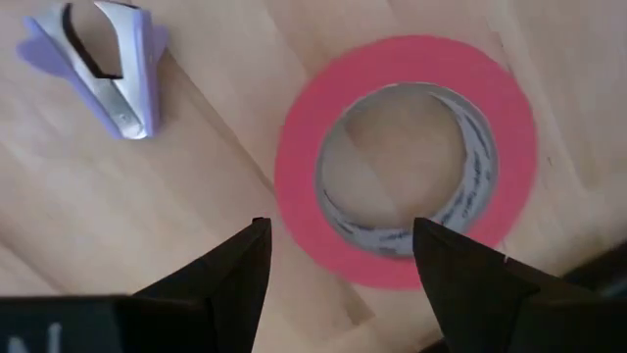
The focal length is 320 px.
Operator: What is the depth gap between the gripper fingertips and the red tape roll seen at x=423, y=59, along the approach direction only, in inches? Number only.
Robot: 1.5
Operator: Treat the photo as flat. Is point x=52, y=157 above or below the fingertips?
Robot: Above.
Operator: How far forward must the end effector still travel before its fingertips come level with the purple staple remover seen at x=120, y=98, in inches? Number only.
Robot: 1.5
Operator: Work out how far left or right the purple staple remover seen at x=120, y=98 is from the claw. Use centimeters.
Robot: 9.3 left
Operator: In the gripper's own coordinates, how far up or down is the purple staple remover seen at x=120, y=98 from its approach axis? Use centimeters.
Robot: 4.2 up
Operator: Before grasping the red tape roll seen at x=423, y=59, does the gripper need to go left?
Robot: No.
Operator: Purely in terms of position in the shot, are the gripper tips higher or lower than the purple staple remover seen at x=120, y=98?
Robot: Lower.
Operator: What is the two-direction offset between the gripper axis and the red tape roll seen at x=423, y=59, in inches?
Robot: 1.3 right; 2.3 up
